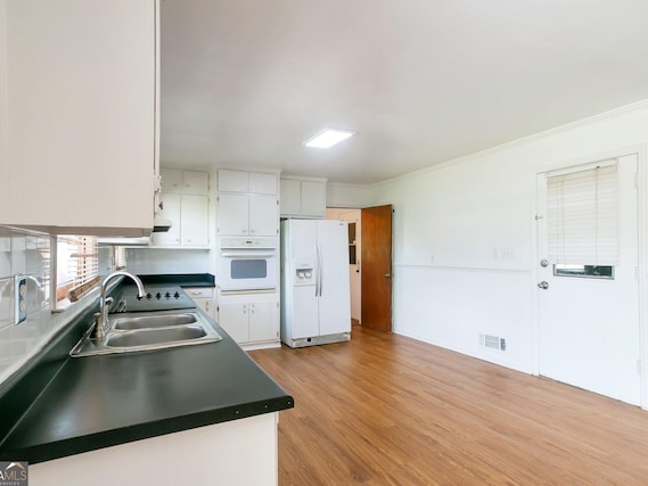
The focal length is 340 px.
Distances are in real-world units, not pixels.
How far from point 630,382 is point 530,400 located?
80cm

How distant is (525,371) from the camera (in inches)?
144

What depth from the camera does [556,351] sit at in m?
3.39

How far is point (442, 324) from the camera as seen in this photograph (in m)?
4.68

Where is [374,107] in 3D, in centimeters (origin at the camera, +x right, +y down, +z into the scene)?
(41, -111, 281)

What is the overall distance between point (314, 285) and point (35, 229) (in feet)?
13.3

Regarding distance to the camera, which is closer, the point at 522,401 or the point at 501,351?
the point at 522,401

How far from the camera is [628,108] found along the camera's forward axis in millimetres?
2874

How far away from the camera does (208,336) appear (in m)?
1.73

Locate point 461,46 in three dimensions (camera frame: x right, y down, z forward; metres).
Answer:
(0.79, -1.14, 1.98)

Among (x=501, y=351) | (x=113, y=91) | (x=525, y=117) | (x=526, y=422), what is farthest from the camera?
(x=501, y=351)

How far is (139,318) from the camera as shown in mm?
2230

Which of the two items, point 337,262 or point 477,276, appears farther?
point 337,262

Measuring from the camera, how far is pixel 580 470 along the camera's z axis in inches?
80.2

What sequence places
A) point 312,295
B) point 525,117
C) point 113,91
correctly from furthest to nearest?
point 312,295, point 525,117, point 113,91

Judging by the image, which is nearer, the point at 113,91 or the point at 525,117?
the point at 113,91

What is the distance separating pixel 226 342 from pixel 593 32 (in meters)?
2.56

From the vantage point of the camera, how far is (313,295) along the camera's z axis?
194 inches

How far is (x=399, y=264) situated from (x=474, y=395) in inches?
103

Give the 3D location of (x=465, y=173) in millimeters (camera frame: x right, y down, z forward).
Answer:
(1800, -886, 4389)

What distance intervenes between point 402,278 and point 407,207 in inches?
43.9

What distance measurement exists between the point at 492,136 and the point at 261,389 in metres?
3.55

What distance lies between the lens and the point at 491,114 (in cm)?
299
